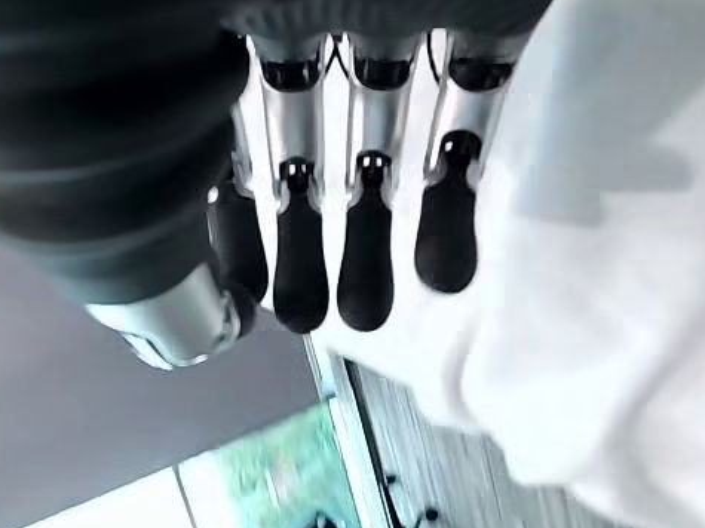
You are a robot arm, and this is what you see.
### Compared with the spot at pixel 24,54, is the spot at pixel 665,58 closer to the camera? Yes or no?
No

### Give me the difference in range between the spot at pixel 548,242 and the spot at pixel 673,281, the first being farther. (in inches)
1.1

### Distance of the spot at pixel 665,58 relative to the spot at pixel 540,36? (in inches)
1.5

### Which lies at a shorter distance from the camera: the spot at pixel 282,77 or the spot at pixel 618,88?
spot at pixel 282,77

